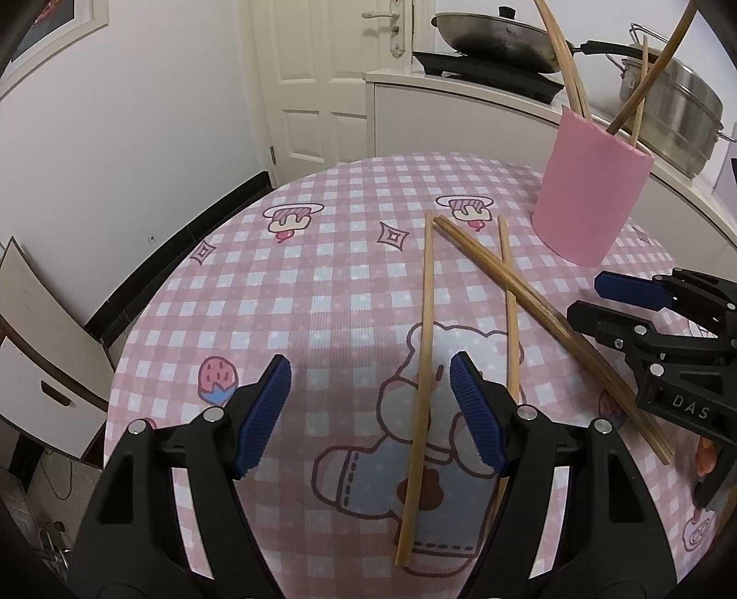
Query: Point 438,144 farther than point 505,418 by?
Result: about 389 mm
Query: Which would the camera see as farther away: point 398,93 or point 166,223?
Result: point 166,223
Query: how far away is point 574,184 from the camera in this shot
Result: about 156 mm
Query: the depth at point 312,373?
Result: about 140 mm
